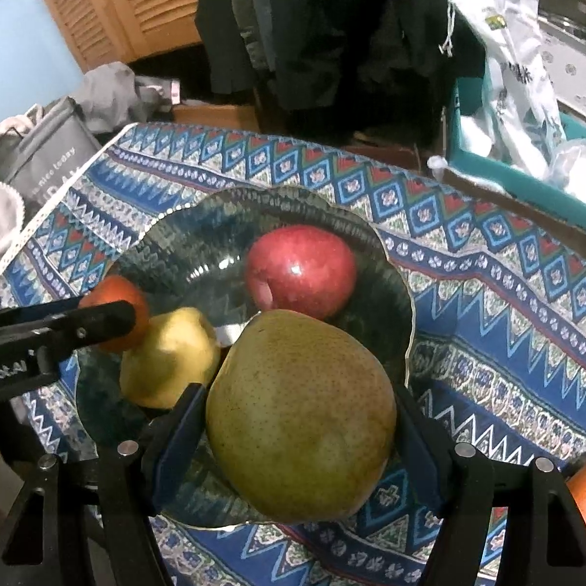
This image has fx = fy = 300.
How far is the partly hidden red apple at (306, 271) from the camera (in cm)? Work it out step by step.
Physical size ≈ 6.7 cm
Endpoints: (247, 262), (355, 279)
Size in pixels = sqrt((355 - 247)^2 + (279 - 262)^2) = 109 px
Distance = focal length * physical size / size in pixels = 300 * 6.7 / 109 = 18.4 cm
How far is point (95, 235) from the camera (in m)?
0.31
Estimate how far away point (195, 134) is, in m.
0.33
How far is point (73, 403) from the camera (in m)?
0.21
